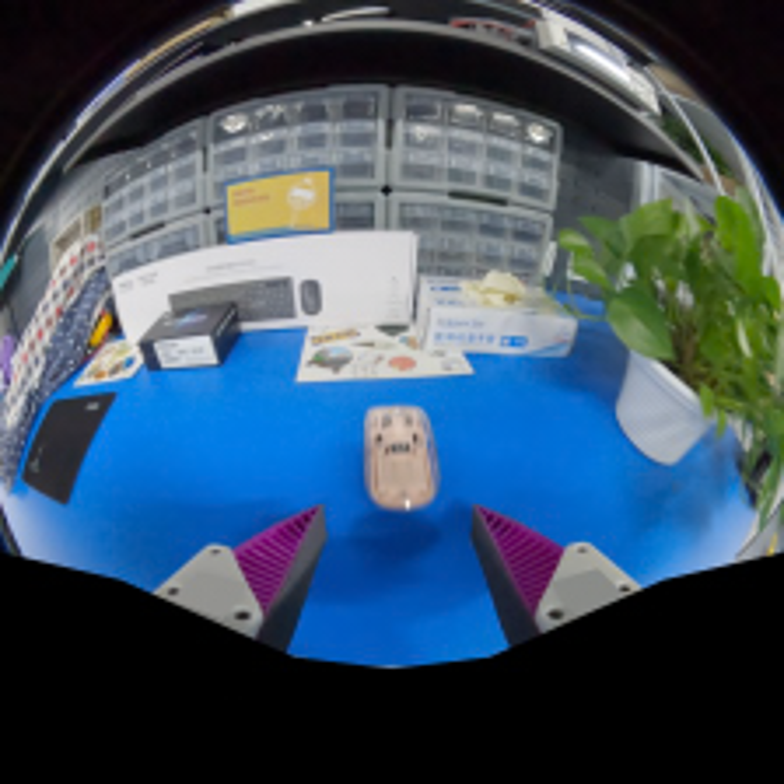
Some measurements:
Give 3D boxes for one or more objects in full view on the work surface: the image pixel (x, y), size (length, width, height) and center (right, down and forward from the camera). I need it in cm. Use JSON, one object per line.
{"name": "beige computer mouse", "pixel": [400, 453], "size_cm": [9.8, 5.9, 2.1], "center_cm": [0.8, 5.5, 25.2]}

